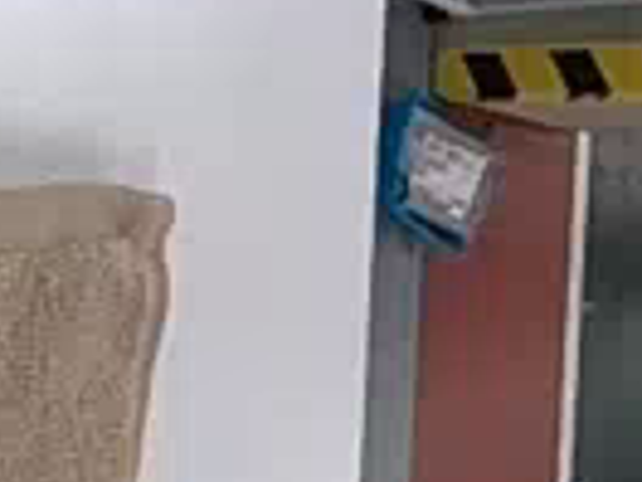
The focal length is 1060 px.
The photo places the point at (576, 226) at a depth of 2.9 meters.
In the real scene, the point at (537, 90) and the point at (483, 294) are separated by 0.6 meters, point to point.
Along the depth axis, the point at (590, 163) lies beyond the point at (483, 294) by 0.6 meters.
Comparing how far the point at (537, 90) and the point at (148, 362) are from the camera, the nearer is the point at (148, 362).
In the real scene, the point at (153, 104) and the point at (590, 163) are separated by 2.8 meters, point to point.
